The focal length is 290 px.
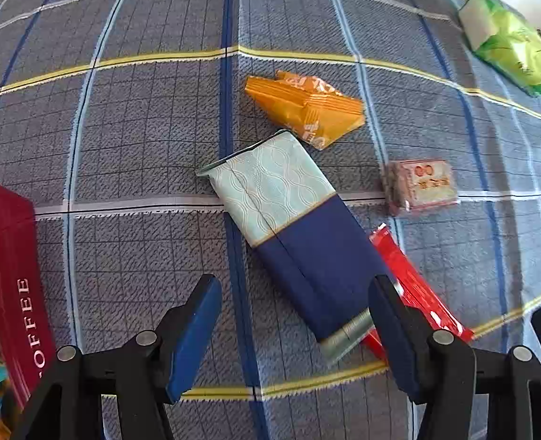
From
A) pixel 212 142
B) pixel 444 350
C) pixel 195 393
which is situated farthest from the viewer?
pixel 212 142

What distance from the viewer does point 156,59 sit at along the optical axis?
0.170m

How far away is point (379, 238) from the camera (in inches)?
6.27

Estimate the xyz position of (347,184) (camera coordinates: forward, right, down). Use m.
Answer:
(0.172, 0.047, -0.022)

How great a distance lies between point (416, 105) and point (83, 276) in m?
0.258

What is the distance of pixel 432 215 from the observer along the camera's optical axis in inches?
7.01

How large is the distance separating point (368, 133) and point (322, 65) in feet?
0.200

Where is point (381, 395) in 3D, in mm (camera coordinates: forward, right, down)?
(149, 66, 111)

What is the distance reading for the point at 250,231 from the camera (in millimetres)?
143

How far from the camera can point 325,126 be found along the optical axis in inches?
6.02

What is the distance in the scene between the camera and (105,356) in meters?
0.070

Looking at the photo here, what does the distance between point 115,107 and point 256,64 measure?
0.098m

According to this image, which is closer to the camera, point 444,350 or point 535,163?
point 444,350

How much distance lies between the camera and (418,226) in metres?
0.175

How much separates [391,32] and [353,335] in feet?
0.820

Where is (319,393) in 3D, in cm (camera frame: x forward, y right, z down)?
(14.6, 2.6, 10.0)

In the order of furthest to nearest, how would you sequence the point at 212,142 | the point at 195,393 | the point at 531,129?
the point at 531,129, the point at 212,142, the point at 195,393

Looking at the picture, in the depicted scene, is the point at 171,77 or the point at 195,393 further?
the point at 171,77

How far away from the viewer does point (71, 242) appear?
142 mm

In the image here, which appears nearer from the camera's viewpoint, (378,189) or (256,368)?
(256,368)

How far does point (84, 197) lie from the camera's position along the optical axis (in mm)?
147

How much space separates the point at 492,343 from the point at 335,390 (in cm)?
13.8

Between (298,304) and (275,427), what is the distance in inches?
3.18
